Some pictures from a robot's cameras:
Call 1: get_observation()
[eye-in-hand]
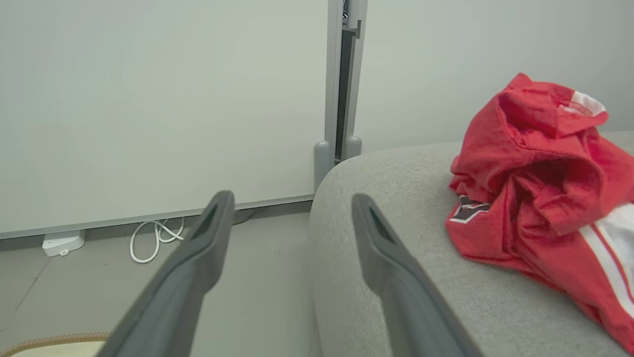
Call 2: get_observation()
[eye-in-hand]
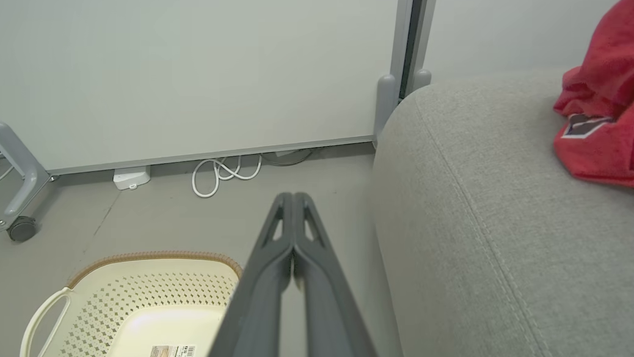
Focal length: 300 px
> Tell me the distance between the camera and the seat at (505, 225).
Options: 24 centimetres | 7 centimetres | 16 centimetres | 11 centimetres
24 centimetres
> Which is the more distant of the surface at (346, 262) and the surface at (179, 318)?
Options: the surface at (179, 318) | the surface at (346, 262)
the surface at (346, 262)
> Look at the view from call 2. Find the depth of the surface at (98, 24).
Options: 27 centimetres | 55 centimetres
55 centimetres
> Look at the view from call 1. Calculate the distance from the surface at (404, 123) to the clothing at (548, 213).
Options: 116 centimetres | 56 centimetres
56 centimetres
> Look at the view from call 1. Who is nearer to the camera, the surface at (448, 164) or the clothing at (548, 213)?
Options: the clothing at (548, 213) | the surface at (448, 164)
the clothing at (548, 213)
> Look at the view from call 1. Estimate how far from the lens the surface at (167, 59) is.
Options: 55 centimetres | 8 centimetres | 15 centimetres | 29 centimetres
55 centimetres
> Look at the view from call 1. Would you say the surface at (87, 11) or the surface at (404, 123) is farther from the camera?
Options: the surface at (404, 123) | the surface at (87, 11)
the surface at (404, 123)
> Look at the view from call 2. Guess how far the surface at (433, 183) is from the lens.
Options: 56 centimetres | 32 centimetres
32 centimetres
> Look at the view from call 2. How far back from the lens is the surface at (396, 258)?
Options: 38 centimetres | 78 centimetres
38 centimetres
